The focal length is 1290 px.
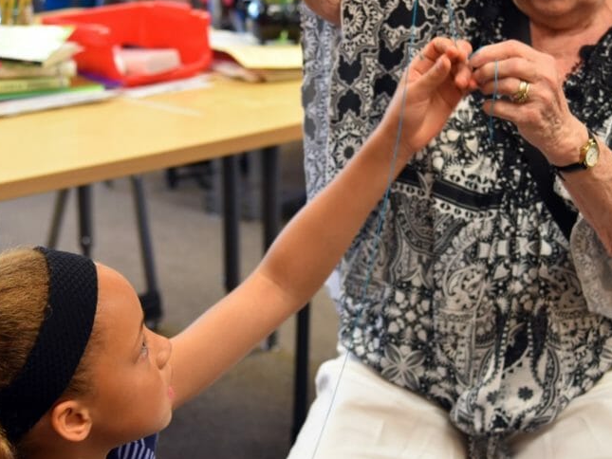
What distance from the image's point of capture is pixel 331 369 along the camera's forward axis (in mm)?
1993

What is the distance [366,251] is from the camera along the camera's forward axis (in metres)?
1.93

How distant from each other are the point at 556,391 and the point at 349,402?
303 mm

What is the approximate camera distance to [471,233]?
1.85m

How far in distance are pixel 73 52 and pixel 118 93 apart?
12 cm

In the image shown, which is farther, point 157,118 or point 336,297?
point 157,118

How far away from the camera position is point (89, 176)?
2137mm

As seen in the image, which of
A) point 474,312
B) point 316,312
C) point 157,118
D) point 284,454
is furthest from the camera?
point 316,312

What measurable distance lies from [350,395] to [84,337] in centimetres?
65

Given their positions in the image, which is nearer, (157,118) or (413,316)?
(413,316)

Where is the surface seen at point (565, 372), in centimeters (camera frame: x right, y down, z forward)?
(38, 21, 189)

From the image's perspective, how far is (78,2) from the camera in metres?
5.51

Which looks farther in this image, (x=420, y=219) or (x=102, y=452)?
(x=420, y=219)

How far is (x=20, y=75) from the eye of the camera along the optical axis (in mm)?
2556

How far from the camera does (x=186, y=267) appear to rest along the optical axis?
4.10 m

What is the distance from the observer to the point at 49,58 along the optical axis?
8.41 ft

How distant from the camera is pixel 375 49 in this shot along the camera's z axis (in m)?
1.91

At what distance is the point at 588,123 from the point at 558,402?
409mm

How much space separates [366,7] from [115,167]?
0.54m

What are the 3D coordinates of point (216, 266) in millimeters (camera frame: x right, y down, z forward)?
(-284, 116, 4112)

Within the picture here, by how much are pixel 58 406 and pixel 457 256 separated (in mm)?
715

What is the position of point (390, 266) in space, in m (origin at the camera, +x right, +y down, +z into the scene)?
(0.13, 0.05, 1.92)

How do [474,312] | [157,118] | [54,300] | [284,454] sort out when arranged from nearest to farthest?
[54,300]
[474,312]
[157,118]
[284,454]
